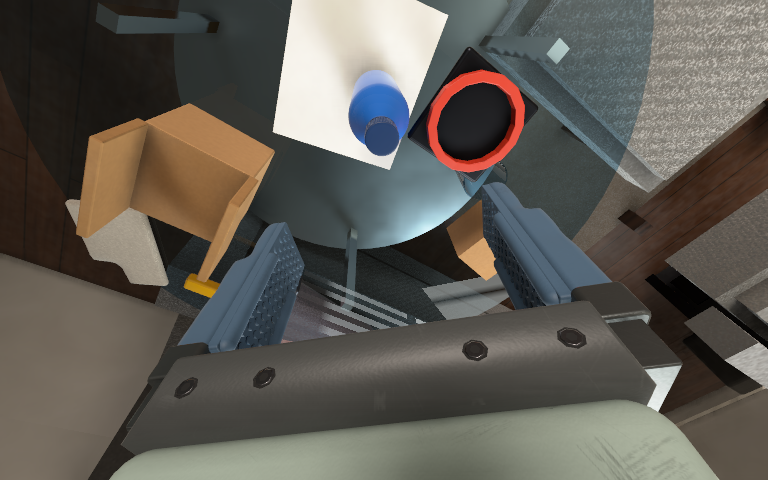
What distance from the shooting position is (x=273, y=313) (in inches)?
4.85

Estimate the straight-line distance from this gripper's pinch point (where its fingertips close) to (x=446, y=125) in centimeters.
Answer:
24.2

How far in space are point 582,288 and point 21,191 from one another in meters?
1.949

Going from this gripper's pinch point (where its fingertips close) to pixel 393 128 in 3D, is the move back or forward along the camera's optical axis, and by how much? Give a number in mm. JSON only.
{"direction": "forward", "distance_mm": 103}

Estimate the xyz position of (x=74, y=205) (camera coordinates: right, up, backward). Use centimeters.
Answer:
(-51.1, 5.7, -50.4)

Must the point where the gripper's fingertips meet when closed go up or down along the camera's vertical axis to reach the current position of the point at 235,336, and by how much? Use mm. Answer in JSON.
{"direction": "down", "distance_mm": 35}

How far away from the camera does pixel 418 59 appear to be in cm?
41.9

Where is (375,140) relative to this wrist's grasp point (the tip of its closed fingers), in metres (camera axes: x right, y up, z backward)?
(-0.008, 0.079, -0.107)

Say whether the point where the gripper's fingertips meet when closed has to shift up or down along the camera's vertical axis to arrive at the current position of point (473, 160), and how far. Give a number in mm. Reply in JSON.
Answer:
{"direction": "up", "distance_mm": 91}

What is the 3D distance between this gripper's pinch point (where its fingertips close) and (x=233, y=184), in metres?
0.319

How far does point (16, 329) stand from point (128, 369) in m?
0.438

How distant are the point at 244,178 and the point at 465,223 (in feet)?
1.186

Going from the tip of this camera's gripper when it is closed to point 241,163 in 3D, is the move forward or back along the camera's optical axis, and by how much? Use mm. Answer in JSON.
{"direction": "forward", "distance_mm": 246}

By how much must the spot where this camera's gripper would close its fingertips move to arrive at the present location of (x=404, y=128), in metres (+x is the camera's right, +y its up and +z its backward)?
(0.021, 0.111, -0.168)

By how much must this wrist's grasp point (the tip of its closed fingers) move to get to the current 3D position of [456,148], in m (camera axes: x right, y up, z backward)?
(0.086, 0.103, -0.211)

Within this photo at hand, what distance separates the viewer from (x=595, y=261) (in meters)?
1.611

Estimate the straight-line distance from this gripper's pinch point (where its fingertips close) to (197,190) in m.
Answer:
0.351

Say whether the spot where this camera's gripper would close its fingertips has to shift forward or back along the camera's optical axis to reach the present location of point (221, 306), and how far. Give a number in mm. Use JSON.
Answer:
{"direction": "back", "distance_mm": 52}

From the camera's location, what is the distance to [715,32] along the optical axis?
63.4cm

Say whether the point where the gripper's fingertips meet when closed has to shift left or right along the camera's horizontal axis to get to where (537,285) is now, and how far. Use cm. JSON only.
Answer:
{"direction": "right", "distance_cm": 4.2}
